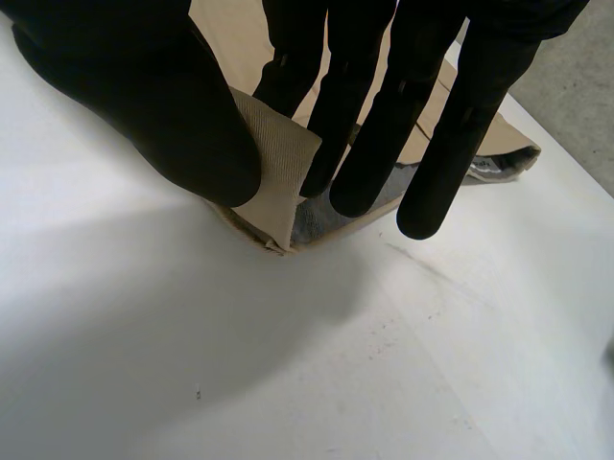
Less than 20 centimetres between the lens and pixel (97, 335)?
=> yes
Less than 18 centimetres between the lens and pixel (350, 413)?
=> yes
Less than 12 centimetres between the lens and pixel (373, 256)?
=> no
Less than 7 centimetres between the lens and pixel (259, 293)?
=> no
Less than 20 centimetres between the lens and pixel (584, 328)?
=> no
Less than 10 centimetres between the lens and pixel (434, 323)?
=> no
